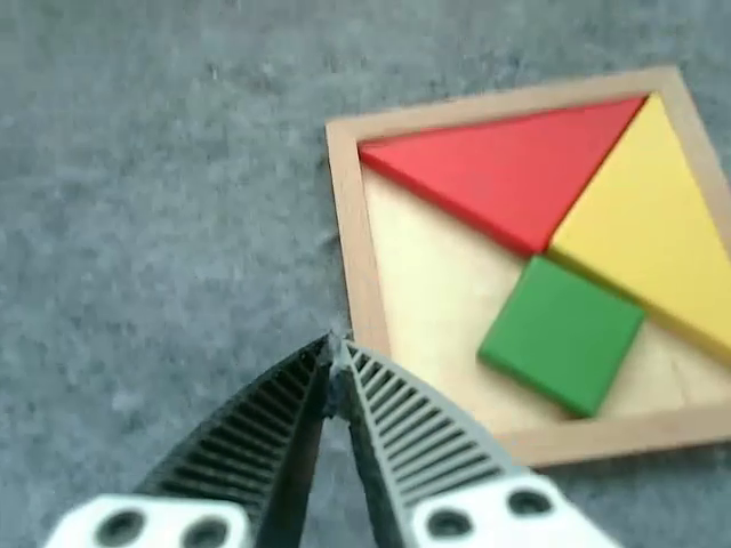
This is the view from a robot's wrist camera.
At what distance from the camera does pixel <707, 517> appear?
134 millimetres
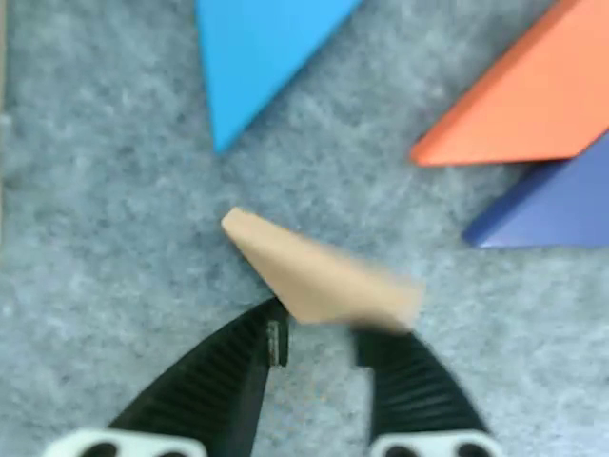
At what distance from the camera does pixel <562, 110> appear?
75 millimetres
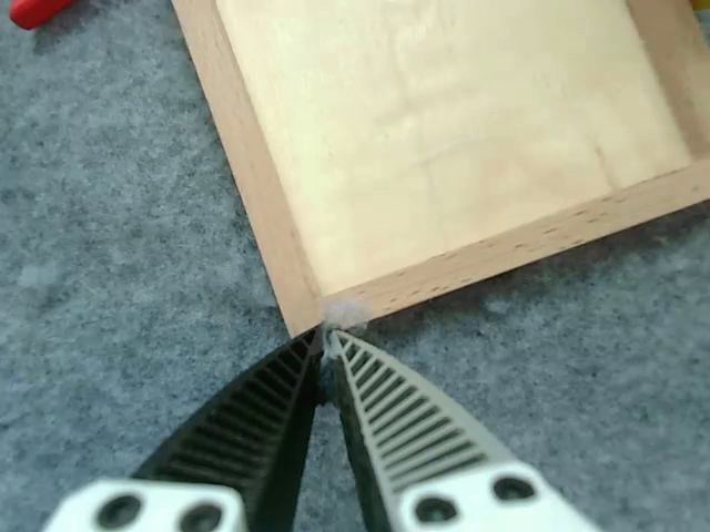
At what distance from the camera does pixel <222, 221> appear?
137 millimetres
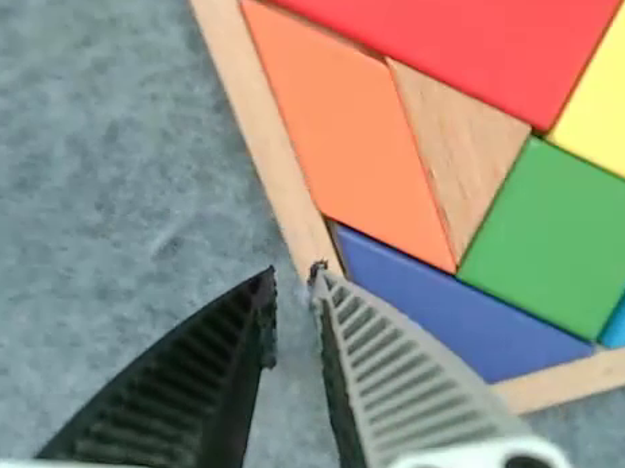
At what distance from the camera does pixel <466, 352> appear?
142 millimetres
